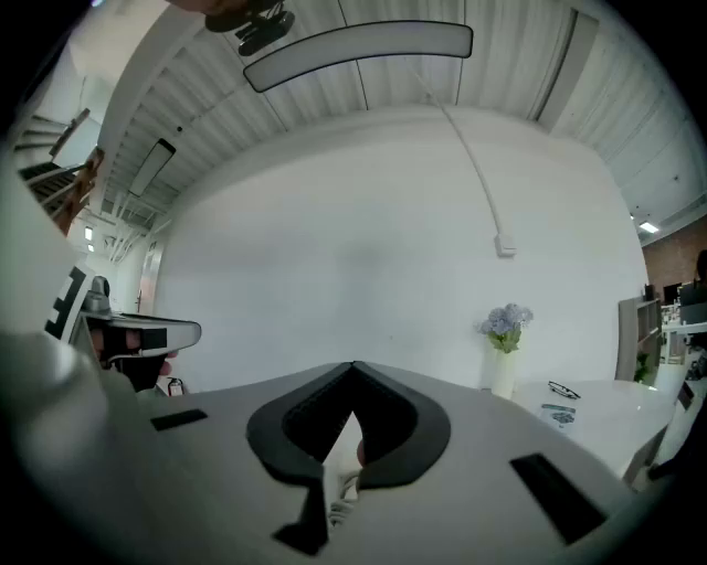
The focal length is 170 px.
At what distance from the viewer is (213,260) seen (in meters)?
0.96

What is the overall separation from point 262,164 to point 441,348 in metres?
1.64

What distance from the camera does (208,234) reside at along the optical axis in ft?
3.43

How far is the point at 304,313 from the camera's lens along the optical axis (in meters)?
0.72

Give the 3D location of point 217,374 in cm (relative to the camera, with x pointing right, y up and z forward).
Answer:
(-83.8, -57.0, 78.6)

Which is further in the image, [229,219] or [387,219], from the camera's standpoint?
[229,219]

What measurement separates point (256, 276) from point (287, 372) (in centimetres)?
51.9

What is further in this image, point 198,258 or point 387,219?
point 198,258

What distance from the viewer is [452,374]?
20.99 inches

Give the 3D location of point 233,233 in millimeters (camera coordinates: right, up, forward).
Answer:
(-794, 331, 955)

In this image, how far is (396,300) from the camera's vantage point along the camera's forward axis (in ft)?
2.11

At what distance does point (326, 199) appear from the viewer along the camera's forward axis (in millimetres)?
819

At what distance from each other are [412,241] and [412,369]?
51.6 cm

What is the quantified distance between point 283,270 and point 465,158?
45.41 inches

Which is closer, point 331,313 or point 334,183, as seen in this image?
point 331,313

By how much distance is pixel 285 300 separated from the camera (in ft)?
2.49

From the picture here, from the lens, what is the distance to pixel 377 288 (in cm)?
66.8
